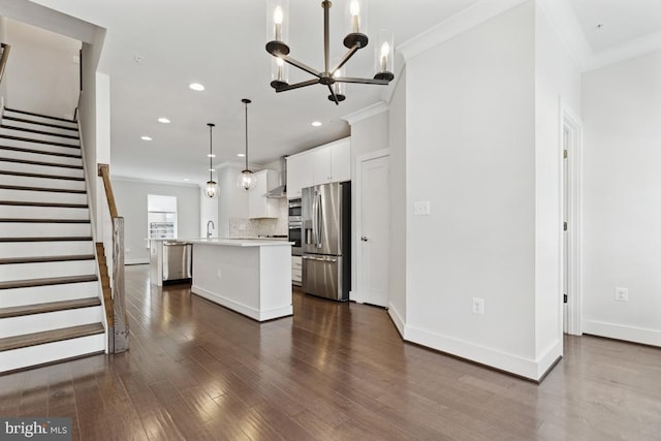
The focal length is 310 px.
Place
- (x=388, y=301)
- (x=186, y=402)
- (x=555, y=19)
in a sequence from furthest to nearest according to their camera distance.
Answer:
(x=388, y=301) → (x=555, y=19) → (x=186, y=402)

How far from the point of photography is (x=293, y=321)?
3617 mm

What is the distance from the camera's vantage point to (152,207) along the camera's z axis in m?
10.2

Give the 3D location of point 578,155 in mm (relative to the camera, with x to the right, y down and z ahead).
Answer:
(2492, -653, 3117)

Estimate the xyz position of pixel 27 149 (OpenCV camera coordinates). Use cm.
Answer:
(-403, -95, 413)

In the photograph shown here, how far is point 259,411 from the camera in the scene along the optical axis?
6.00 feet

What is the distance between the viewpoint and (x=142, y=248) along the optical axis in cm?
974

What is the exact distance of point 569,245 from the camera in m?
3.18

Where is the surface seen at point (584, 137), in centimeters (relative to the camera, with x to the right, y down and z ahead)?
(258, -84, 316)

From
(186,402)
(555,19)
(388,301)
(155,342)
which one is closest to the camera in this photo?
(186,402)

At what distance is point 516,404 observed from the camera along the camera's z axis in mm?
1887

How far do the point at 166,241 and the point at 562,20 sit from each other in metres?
6.34

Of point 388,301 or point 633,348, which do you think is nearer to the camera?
point 633,348

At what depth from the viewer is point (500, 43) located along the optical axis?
2361 millimetres

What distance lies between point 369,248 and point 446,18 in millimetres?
2803

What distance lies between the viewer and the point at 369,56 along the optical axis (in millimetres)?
3012

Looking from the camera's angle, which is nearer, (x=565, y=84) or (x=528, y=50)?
(x=528, y=50)

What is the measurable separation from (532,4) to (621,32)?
1.18 meters

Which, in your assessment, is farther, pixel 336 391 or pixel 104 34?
pixel 104 34

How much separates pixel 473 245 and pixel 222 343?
2.41m

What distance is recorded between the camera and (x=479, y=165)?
97.2 inches

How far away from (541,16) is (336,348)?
3091mm

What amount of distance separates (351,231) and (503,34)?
118 inches
